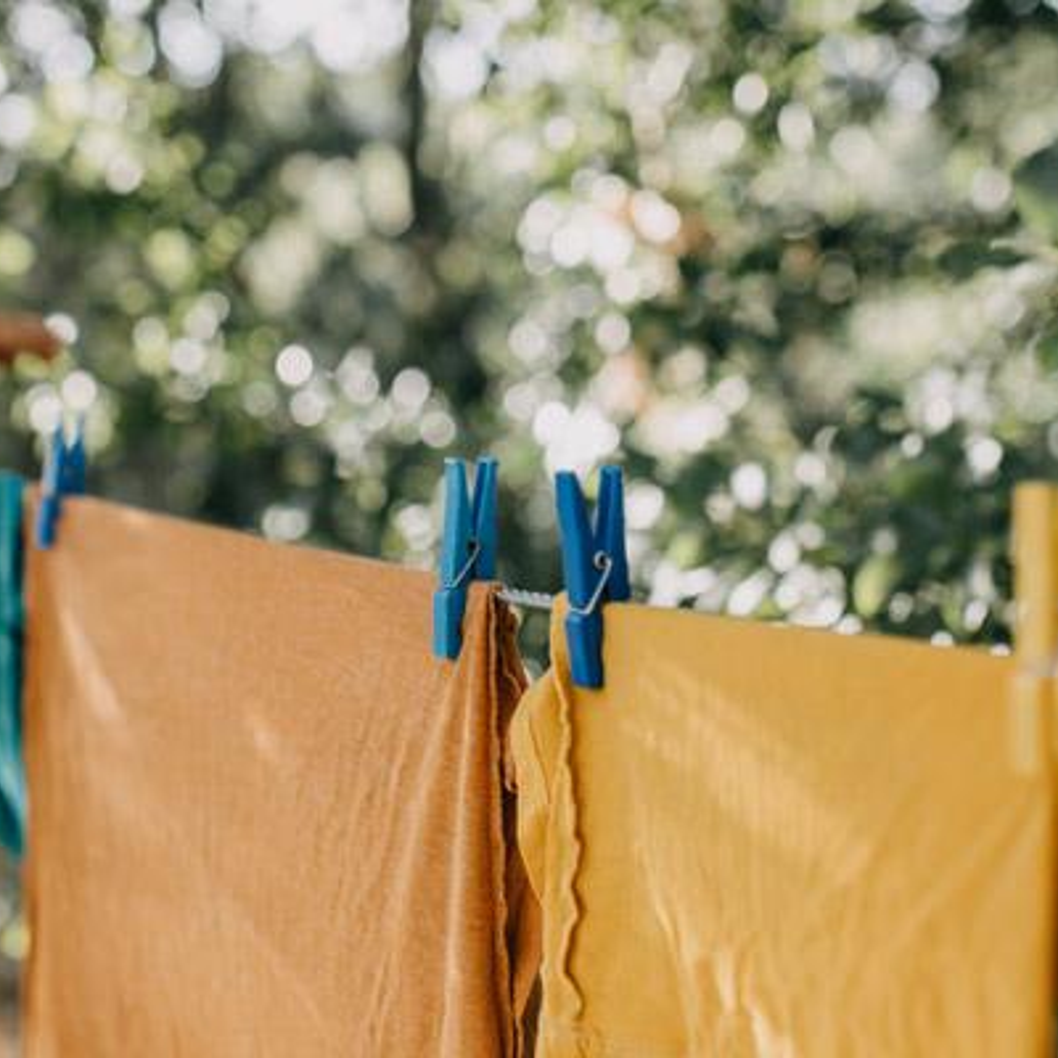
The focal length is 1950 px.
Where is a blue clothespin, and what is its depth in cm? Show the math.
Pixel: (591, 567)
Edge pixels: (588, 686), (601, 469)
Size in the image = √((601 - 588)² + (686 - 469)²) = 217 px
True size ≈ 7.2 cm
Depth = focal length × true size / size in the image = 1950 × 7.2 / 217 = 64.7 cm
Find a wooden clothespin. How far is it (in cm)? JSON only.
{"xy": [1051, 593], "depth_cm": 52.2}
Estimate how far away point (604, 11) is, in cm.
141.8
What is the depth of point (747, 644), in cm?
59.8
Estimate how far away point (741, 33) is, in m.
1.340
